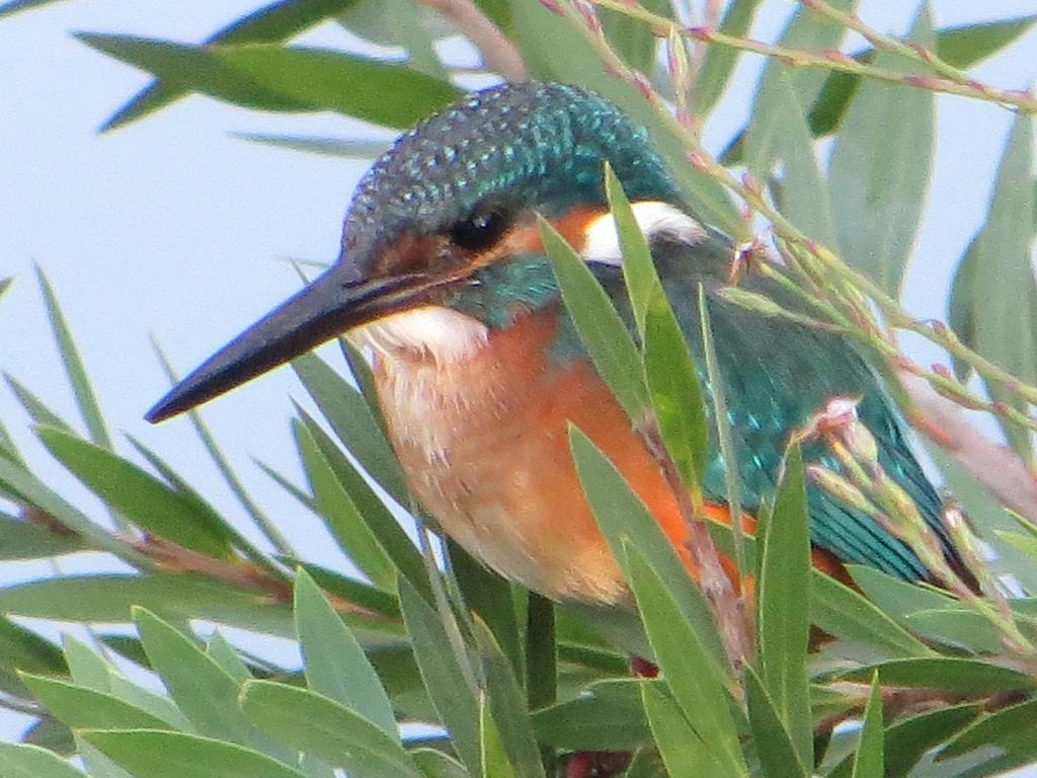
<question>Tell me if the kingfisher bird @ <533, 362> is wider than 8 cm. Write 1 for yes and 0 for no.</question>
<answer>0</answer>
<question>From the camera, how far is the kingfisher bird @ <533, 362>?</question>
<answer>36.5 cm</answer>
